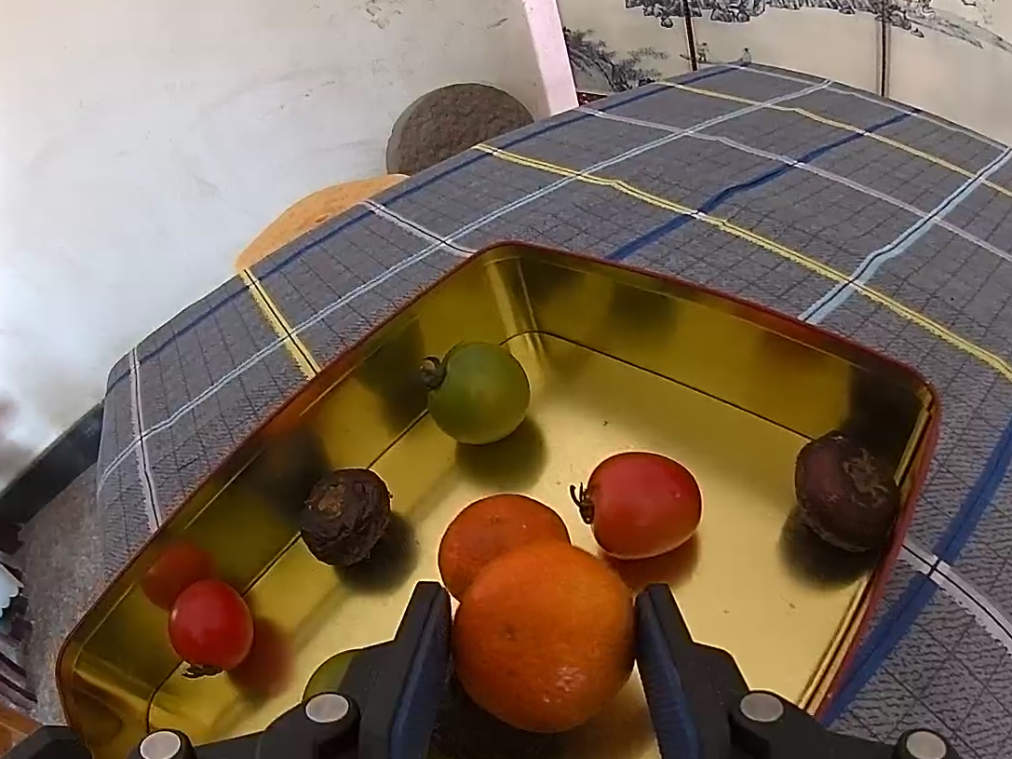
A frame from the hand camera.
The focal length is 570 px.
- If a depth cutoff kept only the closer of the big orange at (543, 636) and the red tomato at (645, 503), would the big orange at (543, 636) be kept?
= yes
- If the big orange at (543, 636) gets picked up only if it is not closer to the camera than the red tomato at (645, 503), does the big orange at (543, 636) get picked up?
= no
